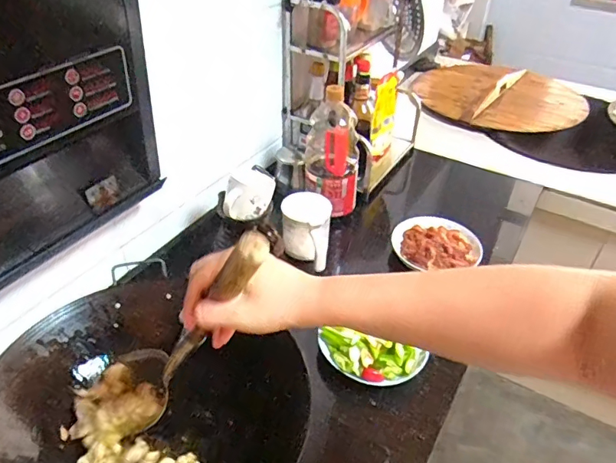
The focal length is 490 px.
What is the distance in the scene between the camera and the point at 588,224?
4.015 ft

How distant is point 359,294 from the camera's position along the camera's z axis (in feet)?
1.320

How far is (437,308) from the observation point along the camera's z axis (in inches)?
15.43

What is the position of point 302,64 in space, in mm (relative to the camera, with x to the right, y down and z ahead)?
(-12, -358, 1041)

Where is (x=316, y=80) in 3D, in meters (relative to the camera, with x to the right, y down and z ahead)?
(0.018, -0.329, 1.064)

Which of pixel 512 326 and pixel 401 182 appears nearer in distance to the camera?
pixel 512 326

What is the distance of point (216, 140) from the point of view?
1.814m

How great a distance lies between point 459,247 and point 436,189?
0.432 meters

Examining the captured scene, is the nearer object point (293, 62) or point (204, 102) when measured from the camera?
point (293, 62)

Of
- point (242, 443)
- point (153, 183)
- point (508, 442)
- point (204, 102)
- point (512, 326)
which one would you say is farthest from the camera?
point (204, 102)

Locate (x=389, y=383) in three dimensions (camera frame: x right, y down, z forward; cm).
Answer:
(12.4, 23.0, 73.6)

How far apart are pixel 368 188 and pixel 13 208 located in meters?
0.740

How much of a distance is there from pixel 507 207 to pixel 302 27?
2.350 feet

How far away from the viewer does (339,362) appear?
0.745 meters

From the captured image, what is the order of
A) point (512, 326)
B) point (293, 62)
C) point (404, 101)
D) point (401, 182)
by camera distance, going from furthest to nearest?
point (401, 182) → point (404, 101) → point (293, 62) → point (512, 326)

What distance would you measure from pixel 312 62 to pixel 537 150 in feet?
2.807

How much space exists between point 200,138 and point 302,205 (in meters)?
0.964

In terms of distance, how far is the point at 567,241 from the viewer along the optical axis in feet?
4.220

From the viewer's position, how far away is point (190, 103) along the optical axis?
1.708 metres

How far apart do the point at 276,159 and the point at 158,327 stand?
56.6cm

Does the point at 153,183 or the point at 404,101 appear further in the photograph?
the point at 404,101

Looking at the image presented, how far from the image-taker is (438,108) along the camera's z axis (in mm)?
1536

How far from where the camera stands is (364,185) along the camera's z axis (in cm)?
114.1
